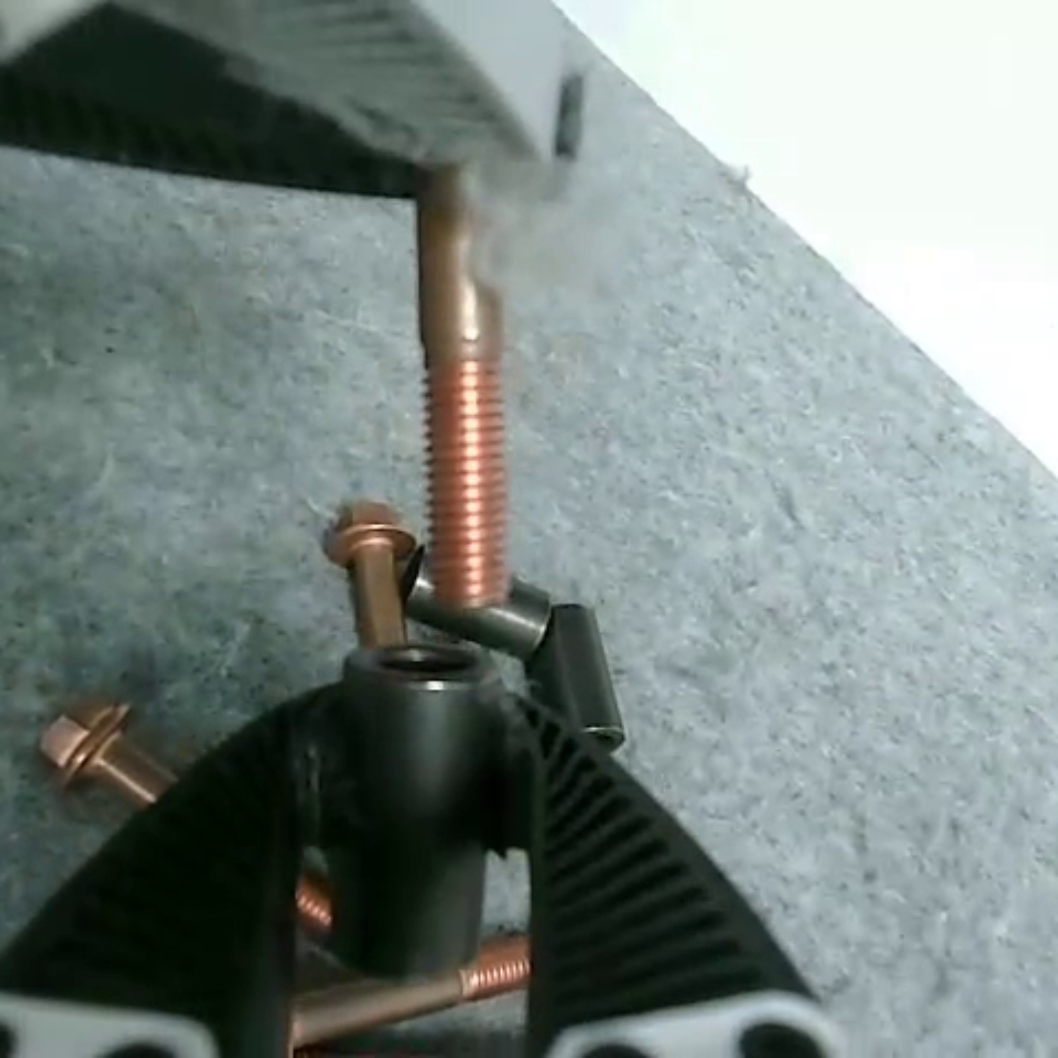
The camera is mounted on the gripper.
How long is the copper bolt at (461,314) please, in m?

0.048 m.

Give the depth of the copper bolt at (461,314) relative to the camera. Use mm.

113 mm.

